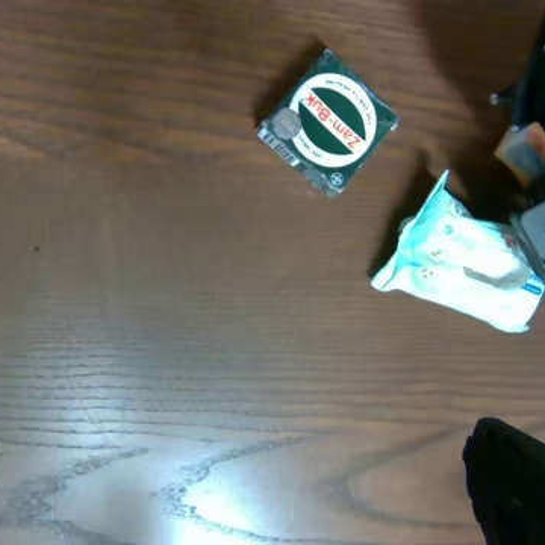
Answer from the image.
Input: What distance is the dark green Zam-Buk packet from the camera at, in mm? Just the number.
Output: 297
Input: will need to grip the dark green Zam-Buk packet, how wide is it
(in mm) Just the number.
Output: 62
